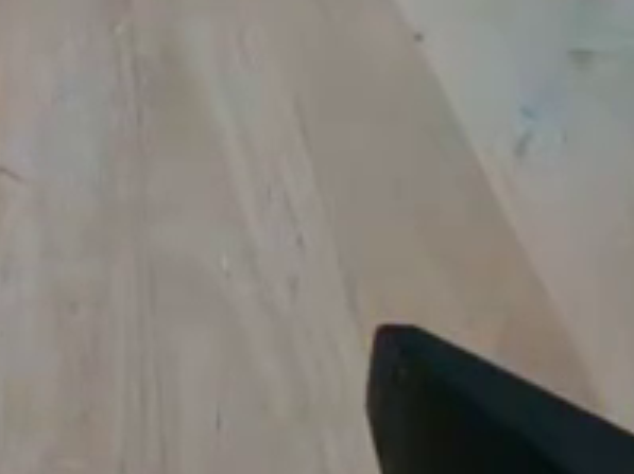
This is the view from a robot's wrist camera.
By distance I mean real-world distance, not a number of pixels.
As the crow flies, the spot at (399,437) to the spot at (278,408) is 12.3 centimetres.
From the spot at (65,335) to the spot at (221,326) it is 3.6 centimetres.
The spot at (221,326) lies at roughly 24.2 centimetres from the camera.
Of the spot at (68,211) and the spot at (399,437), the one farther from the camera is the spot at (68,211).
